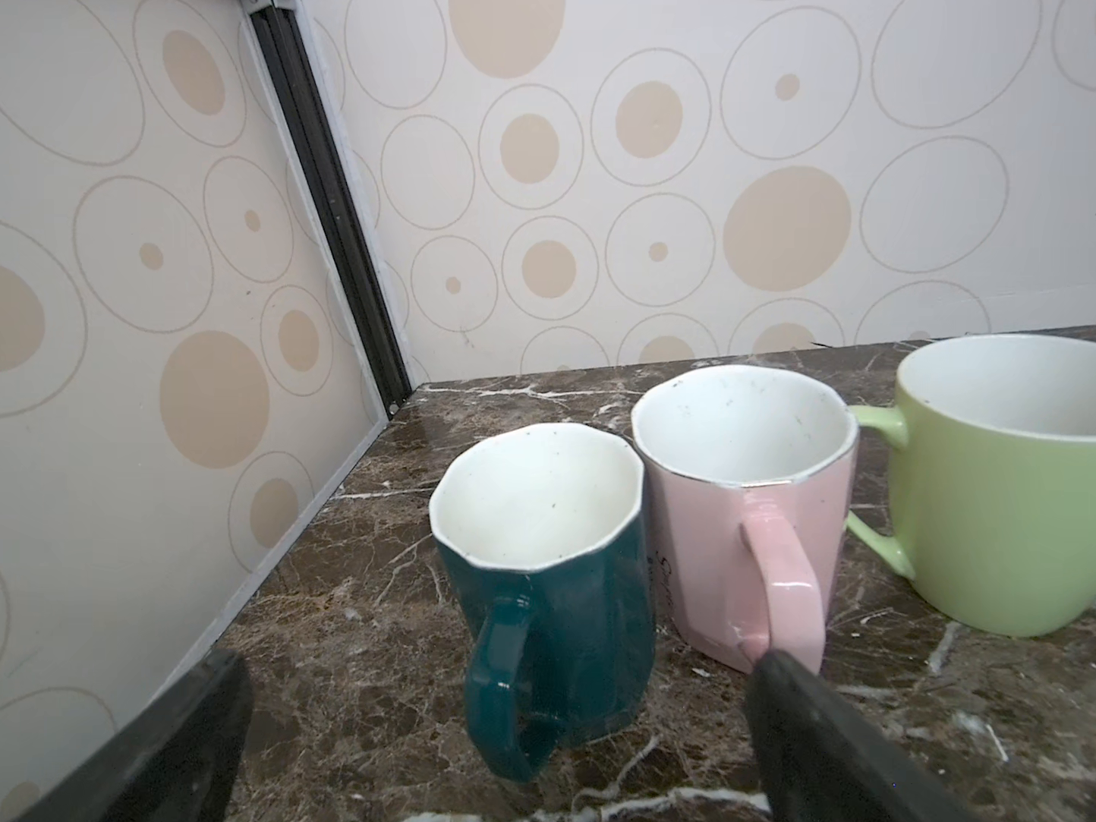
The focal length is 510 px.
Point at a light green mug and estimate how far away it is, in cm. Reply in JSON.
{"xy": [1049, 455], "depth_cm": 17.4}
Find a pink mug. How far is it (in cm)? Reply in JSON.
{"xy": [745, 436], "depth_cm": 24.1}
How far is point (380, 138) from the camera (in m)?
0.528
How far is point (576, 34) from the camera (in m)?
0.446
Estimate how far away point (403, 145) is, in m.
0.525
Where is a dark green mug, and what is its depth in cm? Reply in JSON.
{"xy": [538, 496], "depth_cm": 23.9}
